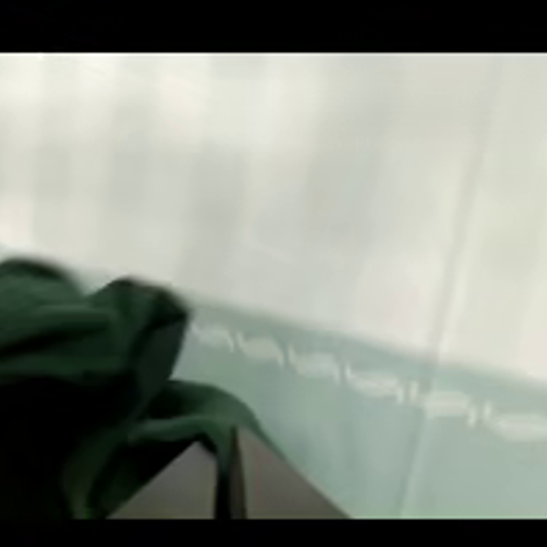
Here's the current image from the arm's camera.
- Which of the spot at column 134, row 251 and the spot at column 15, row 162 is at the front, depth-wise?
- the spot at column 134, row 251
- Can you tell how far the spot at column 540, row 176 is from the camera?
- about 28.6 centimeters
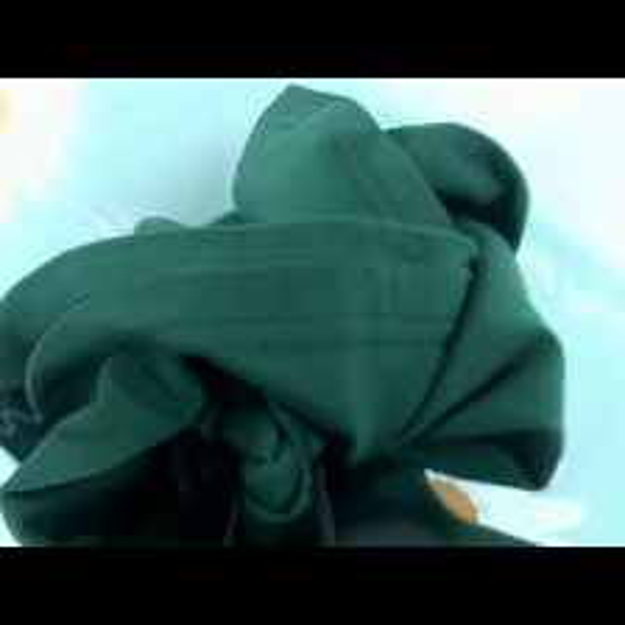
- Which of the spot at column 174, row 191 and the spot at column 601, row 475 is at the front, depth-wise?
- the spot at column 601, row 475
- Can you tell how far the spot at column 219, row 166 is from the camera?
- about 31.7 centimeters
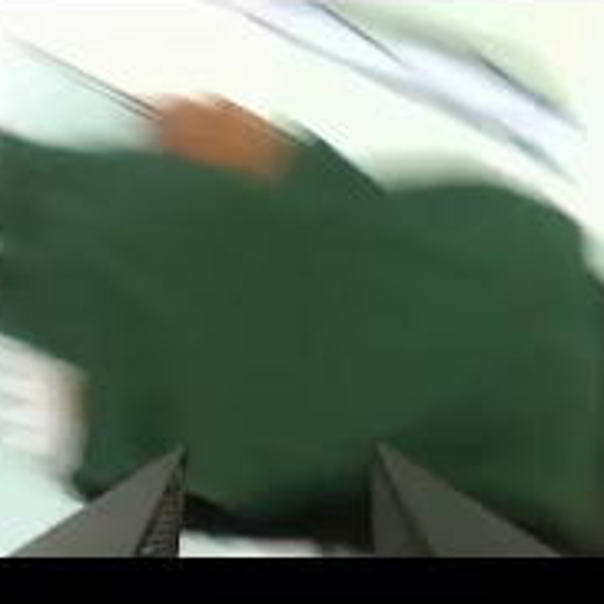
- Which of the spot at column 569, row 164 and the spot at column 399, row 509 is at the front, depth-wise?
- the spot at column 399, row 509
- Can you tell how far the spot at column 34, row 44 is from the camera?
- about 53.0 centimeters
